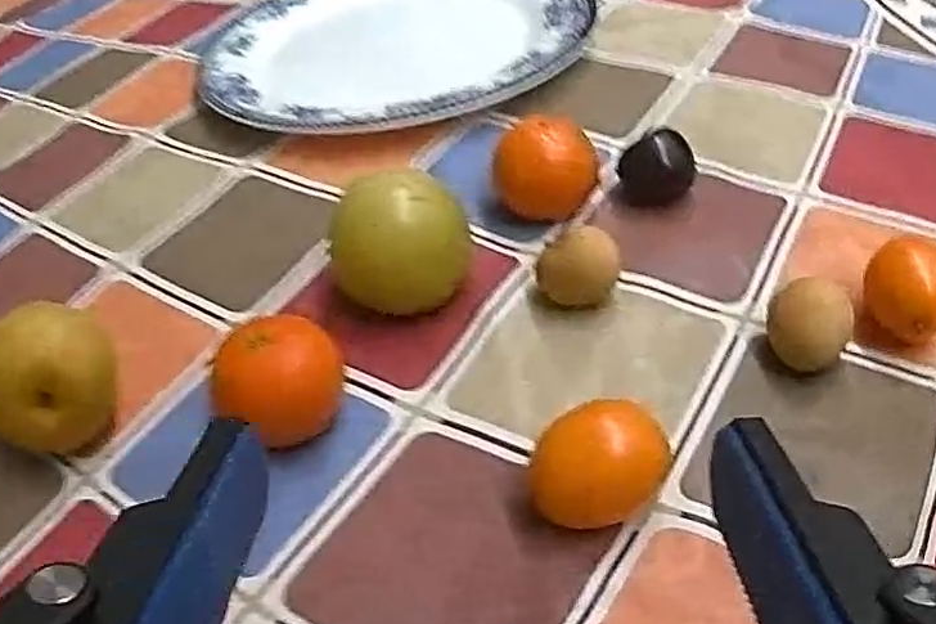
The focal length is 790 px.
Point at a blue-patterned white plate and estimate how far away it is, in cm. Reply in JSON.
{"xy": [414, 39], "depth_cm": 42.5}
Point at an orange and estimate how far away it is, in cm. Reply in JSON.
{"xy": [599, 463], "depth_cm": 18.3}
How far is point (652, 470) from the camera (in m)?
0.187
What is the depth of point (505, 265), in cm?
27.6
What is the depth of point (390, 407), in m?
0.232
